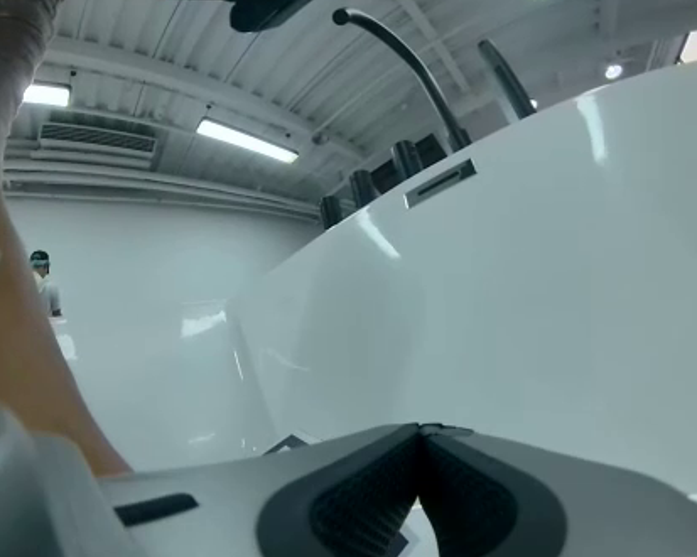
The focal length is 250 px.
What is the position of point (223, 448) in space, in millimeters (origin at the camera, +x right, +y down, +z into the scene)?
(-365, 448, 608)

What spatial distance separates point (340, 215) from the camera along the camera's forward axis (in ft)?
1.718

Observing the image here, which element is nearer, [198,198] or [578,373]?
[578,373]

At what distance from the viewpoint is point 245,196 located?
11.480 ft

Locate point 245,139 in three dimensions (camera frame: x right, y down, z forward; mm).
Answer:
(-1128, -1443, 2533)

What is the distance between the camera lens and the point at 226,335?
0.752 m

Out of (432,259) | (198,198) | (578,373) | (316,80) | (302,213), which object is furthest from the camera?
(302,213)

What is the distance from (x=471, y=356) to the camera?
0.911ft

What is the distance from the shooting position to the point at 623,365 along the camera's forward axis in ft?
0.486

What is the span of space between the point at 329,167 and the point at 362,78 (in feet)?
5.203

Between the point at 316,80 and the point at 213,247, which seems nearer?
the point at 316,80

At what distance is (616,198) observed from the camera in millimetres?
163

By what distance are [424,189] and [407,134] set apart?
329.1 centimetres

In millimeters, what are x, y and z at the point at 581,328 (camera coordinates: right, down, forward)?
(237, 50, 186)

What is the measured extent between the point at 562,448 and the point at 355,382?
33.2 cm

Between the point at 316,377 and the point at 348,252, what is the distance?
26.1 centimetres

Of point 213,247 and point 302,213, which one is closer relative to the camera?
point 213,247

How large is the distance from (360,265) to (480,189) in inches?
8.74

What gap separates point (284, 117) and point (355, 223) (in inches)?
112.17

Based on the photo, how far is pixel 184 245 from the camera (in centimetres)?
316.2

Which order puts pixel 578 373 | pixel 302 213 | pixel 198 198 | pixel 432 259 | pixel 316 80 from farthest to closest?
pixel 302 213 → pixel 198 198 → pixel 316 80 → pixel 432 259 → pixel 578 373

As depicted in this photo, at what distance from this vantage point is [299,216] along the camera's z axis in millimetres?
4514

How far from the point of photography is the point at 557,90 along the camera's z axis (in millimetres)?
2444
